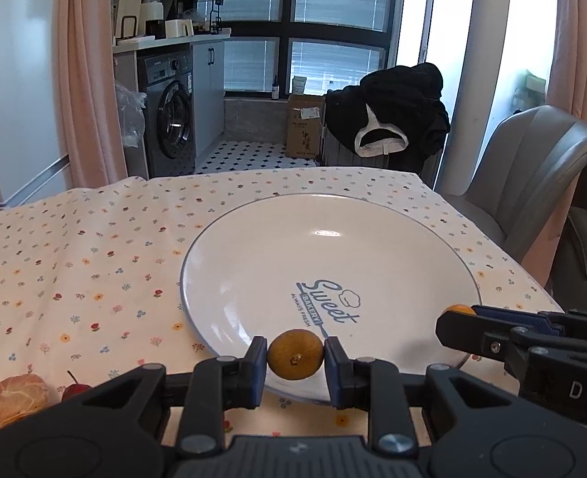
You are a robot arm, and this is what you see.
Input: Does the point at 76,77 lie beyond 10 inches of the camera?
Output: yes
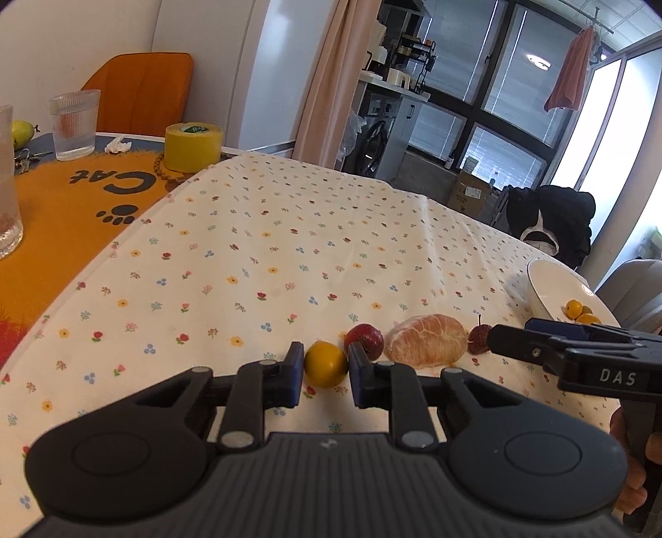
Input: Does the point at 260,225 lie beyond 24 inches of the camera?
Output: no
